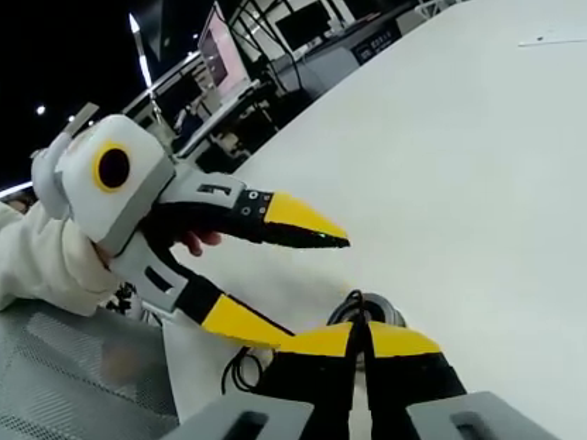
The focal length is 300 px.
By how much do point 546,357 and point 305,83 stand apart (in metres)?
2.68

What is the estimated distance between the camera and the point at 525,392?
79 millimetres

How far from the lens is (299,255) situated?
256mm

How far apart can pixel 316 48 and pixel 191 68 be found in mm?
3207

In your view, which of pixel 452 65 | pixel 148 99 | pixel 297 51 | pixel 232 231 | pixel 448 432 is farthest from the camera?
pixel 148 99

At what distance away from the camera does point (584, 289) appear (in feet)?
0.27

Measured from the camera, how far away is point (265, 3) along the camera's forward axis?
4.00 meters

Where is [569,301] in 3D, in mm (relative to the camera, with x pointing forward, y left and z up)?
(87, -118, -42)

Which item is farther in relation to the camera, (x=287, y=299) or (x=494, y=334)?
(x=287, y=299)

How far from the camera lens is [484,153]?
190mm

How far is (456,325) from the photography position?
125mm

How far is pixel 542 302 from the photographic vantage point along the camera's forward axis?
98 mm

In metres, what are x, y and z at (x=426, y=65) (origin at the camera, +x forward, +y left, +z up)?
(0.410, -0.214, 0.255)

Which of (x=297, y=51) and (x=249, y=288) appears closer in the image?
(x=249, y=288)

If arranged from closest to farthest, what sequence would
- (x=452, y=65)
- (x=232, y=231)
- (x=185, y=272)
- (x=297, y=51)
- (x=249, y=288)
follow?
1. (x=185, y=272)
2. (x=232, y=231)
3. (x=249, y=288)
4. (x=452, y=65)
5. (x=297, y=51)

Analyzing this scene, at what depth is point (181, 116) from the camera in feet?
11.65

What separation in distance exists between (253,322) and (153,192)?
0.10m

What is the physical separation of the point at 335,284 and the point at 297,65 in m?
2.55

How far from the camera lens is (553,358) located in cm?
7.8

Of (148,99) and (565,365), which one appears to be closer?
(565,365)

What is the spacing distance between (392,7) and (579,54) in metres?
2.33

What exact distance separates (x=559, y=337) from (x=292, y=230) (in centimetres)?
14.2

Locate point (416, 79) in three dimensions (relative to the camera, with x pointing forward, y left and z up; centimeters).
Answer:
(38.8, -18.2, 21.2)
